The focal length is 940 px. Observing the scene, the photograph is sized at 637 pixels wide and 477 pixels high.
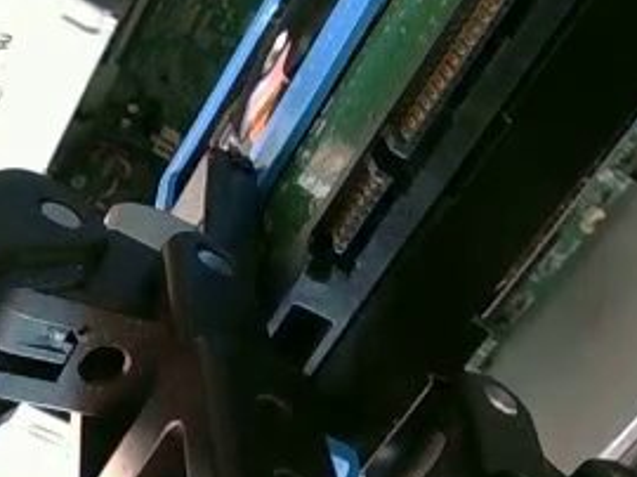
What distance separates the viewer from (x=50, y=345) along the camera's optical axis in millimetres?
105

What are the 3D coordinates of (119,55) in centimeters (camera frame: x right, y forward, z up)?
(-9.4, 43.7, 8.5)

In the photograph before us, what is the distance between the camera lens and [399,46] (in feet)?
0.44

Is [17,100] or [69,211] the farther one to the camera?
[17,100]

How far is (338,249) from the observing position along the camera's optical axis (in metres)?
0.13

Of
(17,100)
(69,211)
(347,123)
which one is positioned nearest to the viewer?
(69,211)

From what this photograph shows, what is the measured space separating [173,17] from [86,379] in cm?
34.3

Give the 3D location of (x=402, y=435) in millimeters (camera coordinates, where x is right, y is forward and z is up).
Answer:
(12, 130, -28)

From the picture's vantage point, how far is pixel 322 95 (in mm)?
154

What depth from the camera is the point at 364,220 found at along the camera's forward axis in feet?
0.41

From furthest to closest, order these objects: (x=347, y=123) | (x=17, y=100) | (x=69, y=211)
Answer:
(x=17, y=100), (x=347, y=123), (x=69, y=211)

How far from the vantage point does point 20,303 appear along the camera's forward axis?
0.332 feet

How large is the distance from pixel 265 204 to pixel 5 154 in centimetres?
17.7

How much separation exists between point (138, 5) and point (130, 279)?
0.34 m

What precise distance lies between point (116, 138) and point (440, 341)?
1.132 feet

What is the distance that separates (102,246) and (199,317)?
0.054 ft

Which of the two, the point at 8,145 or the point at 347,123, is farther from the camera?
the point at 8,145

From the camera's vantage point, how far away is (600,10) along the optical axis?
4.45 inches

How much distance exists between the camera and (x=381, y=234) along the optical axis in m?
0.12

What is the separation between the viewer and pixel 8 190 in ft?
0.36

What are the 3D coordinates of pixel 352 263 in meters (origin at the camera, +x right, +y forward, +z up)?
(0.004, 0.127, -0.003)

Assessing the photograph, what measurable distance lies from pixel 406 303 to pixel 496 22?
37 mm
